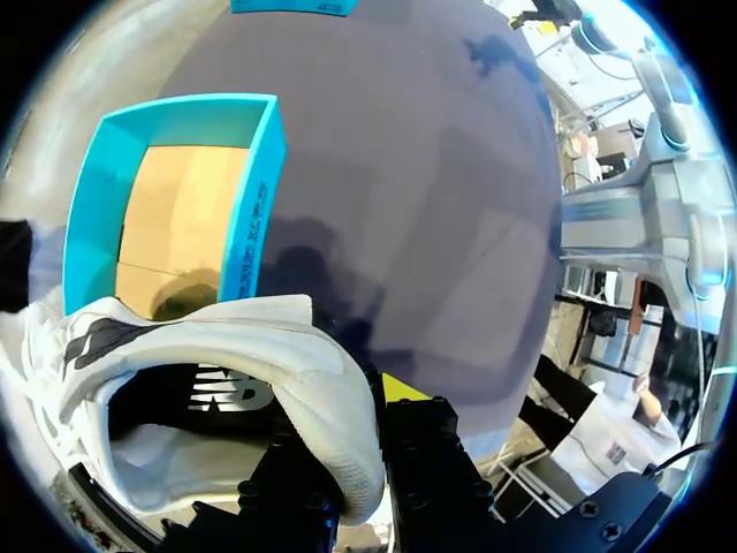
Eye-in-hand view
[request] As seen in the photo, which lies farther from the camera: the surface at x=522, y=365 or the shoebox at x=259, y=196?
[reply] the surface at x=522, y=365
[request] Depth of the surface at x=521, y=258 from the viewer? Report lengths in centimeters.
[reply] 43.5 cm
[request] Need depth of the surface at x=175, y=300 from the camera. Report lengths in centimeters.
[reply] 29.0 cm
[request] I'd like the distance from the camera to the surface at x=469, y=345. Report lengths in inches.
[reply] 16.6 in
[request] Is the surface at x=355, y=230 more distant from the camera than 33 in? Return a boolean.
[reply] false
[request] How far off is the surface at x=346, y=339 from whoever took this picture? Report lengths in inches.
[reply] 14.4 in
